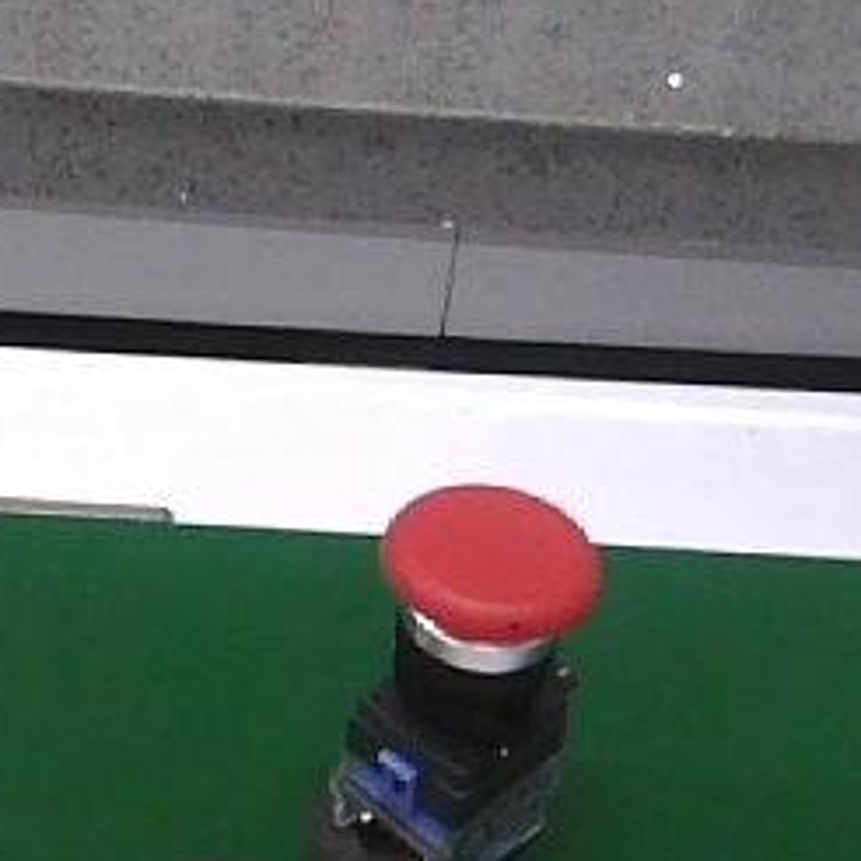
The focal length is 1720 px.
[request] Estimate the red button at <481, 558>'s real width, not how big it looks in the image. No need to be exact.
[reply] 0.04 metres
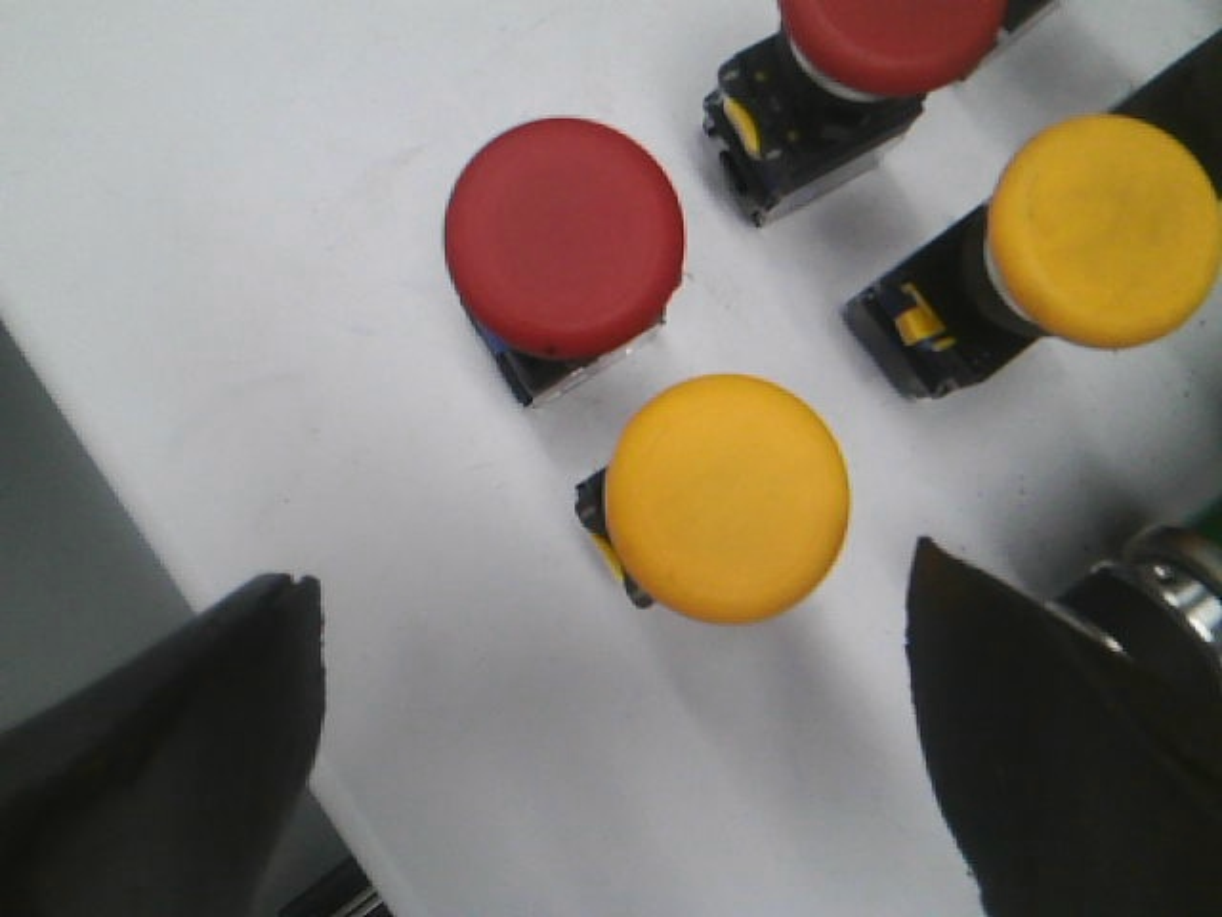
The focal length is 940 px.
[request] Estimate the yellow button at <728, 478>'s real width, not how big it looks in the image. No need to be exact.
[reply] 0.04 metres
